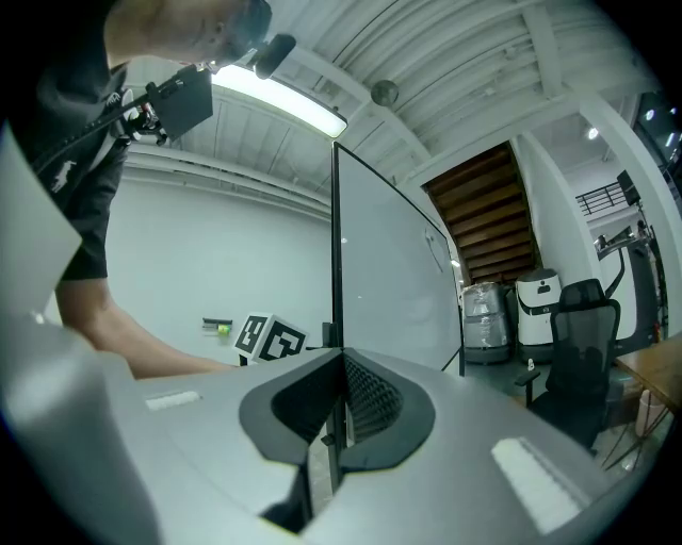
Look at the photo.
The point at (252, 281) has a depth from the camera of 1.670 meters.
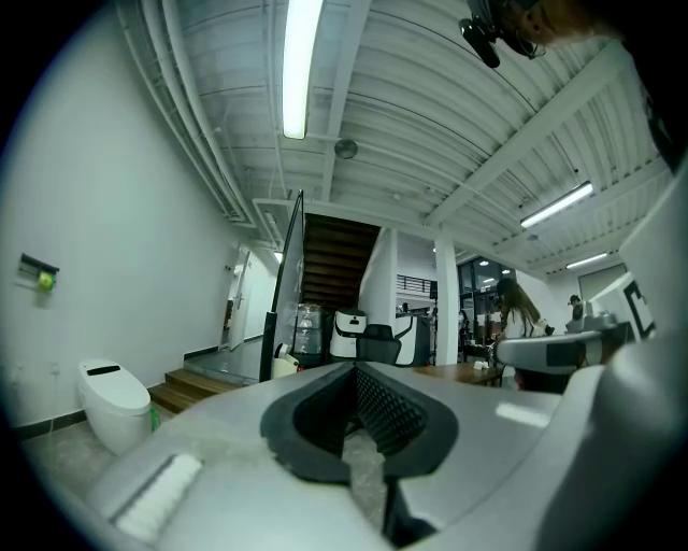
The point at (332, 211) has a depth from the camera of 2.194 meters.
